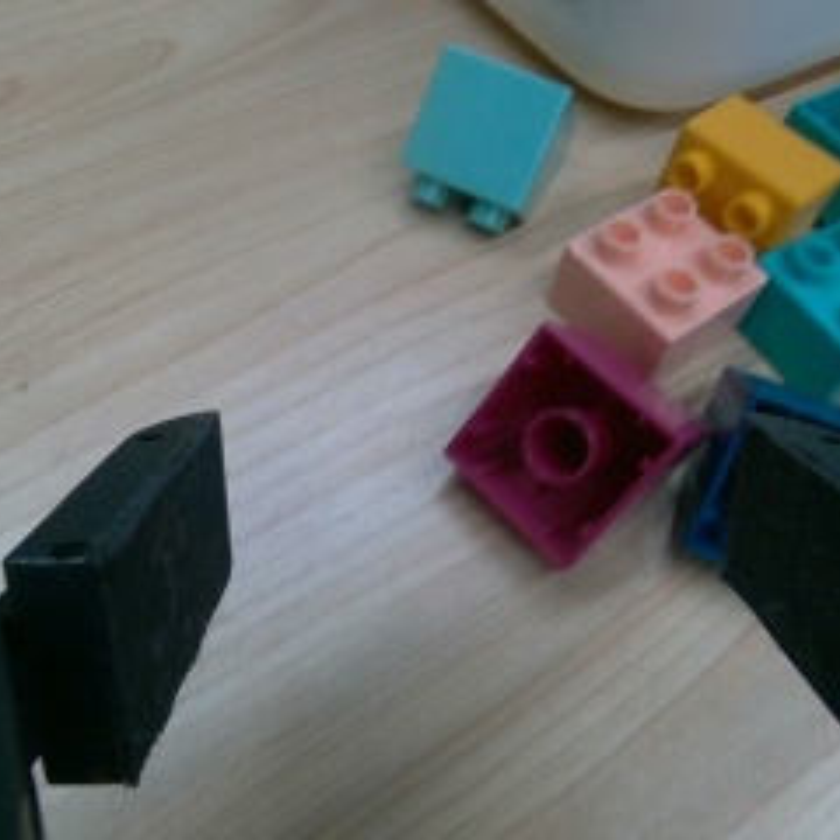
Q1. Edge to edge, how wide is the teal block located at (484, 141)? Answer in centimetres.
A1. 3.3 cm

